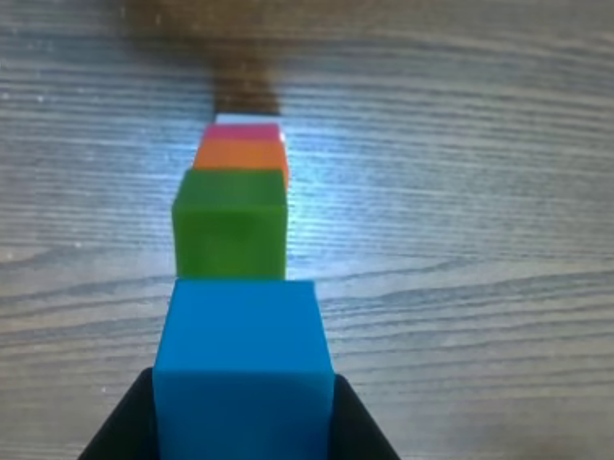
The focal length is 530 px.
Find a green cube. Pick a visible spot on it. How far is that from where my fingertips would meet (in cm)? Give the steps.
Where the fingertips would meet: pixel (242, 400), depth ≈ 9.9 cm
Green cube: pixel (230, 201), depth ≈ 11.8 cm
Forward = object depth − fingertip depth = 11.8 − 9.9 = 1.9 cm
Right of the fingertips ≈ -0.2 cm
Down from the fingertips ≈ -3.8 cm
Distance = √(forward² + right² + down²) = √(1.9² + (-0.2)² + (-3.8)²) = 4.3 cm
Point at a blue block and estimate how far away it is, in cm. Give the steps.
Location: (245, 368)
Edges: (154, 387), (332, 387)
Size in the image = 332 − 154 = 178 px
Real size ≈ 2.7 cm
Distance = focal length × real size / size in the image = 530 × 2.7 / 178 = 8.0 cm
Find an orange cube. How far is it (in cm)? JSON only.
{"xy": [227, 153], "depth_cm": 15.1}
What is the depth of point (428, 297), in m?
0.244
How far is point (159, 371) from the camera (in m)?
0.080
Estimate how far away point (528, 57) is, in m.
0.199
